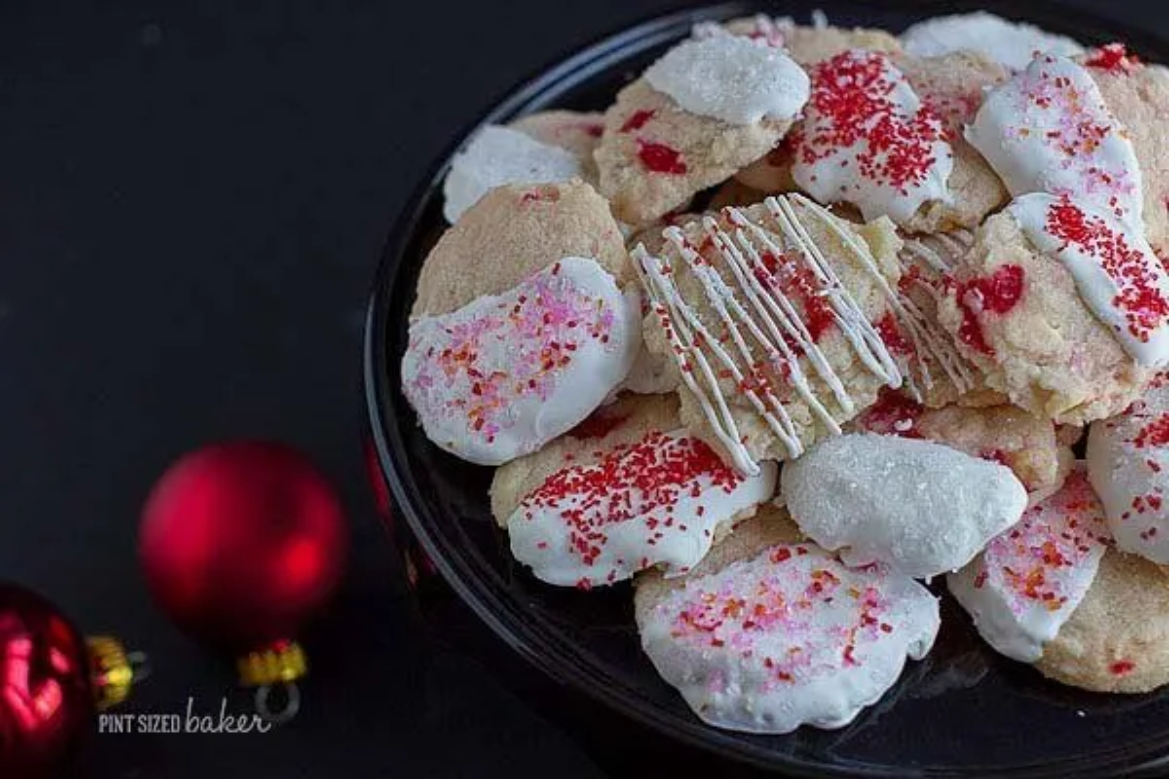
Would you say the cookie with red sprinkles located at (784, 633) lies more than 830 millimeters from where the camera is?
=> nope
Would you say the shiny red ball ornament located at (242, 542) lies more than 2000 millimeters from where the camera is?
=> nope
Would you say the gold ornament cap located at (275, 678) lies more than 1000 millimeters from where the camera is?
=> nope
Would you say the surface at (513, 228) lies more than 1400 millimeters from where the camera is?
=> nope
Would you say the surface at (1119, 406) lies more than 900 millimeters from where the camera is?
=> nope
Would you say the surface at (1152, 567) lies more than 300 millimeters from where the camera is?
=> yep
